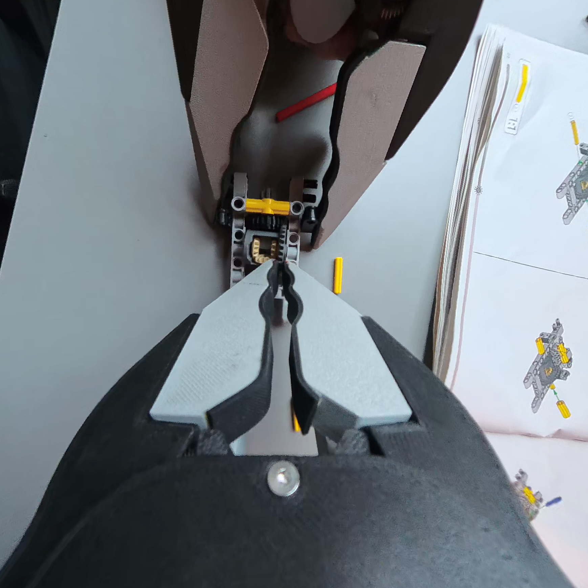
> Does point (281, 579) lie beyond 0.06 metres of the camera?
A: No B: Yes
A
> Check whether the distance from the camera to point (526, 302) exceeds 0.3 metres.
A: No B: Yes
A
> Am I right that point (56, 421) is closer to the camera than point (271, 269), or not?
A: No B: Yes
A
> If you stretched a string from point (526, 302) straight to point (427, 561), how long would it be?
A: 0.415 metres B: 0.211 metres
B
